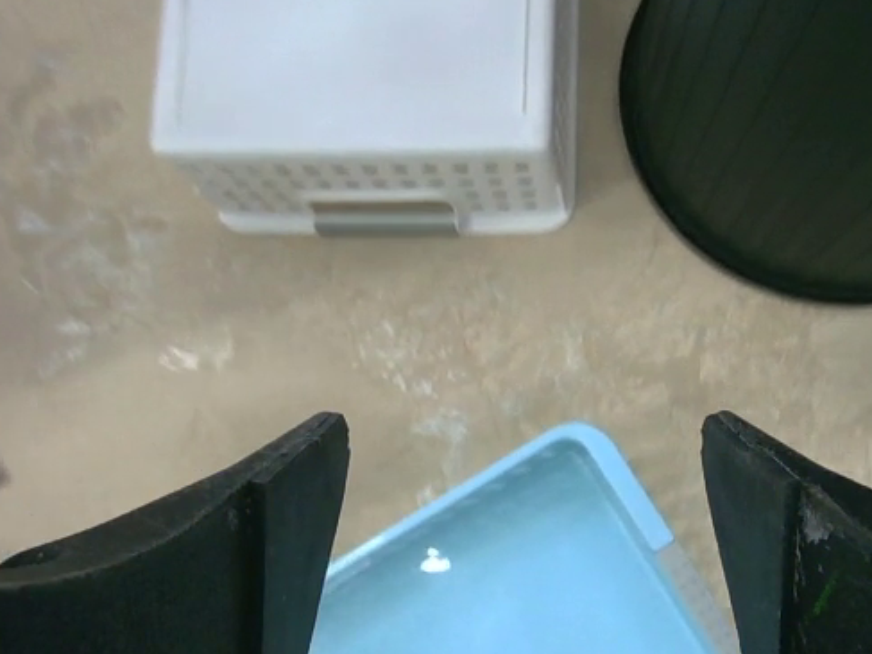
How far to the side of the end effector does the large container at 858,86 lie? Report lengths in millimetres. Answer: Right by 97 millimetres
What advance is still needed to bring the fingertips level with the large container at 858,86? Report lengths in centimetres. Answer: 10.6 centimetres
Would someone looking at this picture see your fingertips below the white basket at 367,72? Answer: Yes
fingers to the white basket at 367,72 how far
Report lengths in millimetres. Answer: 234 millimetres
